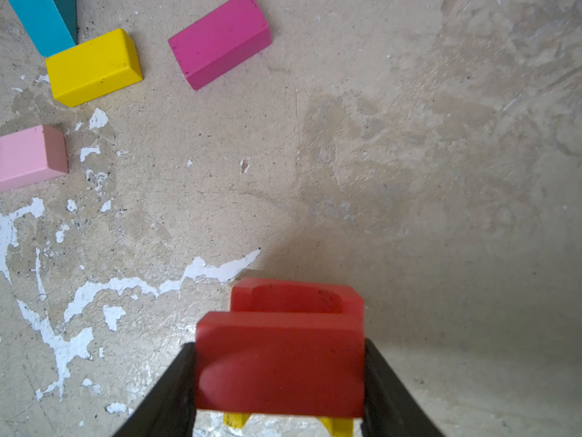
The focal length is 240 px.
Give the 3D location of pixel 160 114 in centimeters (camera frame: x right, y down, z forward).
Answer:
(-9.1, -6.8, 16.4)

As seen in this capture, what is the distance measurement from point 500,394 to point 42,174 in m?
0.312

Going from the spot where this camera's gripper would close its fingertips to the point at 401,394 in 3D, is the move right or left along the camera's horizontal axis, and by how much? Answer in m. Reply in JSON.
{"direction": "right", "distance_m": 0.037}

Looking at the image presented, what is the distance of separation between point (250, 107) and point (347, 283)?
12.4cm

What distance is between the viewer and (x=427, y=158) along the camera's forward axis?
0.159m

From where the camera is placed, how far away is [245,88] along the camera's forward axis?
164mm

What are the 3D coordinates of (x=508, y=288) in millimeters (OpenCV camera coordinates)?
(126, 38, 154)

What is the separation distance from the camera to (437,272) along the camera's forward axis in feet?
0.509

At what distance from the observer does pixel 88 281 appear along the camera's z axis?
0.159m

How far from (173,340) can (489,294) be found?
19.5cm

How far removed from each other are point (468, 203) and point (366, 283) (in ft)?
0.249

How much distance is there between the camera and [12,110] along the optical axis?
0.547 ft

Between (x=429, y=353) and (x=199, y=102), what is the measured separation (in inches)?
8.16

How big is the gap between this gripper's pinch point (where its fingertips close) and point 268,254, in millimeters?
70

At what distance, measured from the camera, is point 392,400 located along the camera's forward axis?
0.065 meters

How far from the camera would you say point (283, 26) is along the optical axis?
166mm

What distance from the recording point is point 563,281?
0.154m

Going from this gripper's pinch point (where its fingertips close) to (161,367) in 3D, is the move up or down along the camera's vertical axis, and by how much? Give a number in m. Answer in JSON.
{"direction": "down", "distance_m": 0.041}

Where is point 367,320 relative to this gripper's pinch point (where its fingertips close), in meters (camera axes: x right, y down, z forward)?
(0.054, 0.008, 0.060)

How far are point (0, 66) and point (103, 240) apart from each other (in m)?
0.153

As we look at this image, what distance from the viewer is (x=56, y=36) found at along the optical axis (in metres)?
0.161

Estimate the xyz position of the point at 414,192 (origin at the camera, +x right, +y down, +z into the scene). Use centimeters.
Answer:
(7.5, -1.5, 15.8)
